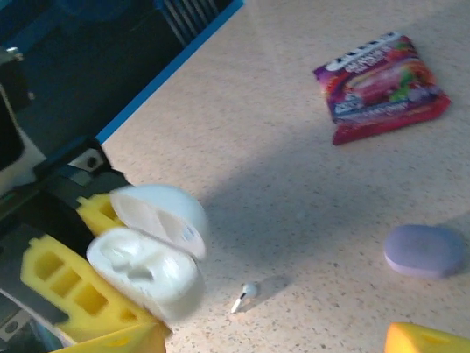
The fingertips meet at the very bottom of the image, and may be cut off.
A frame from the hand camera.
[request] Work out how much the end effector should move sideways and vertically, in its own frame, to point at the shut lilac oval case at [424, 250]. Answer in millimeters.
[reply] right 120 millimeters / down 74 millimeters
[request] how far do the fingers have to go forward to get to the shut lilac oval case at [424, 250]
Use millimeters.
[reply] 162 millimeters
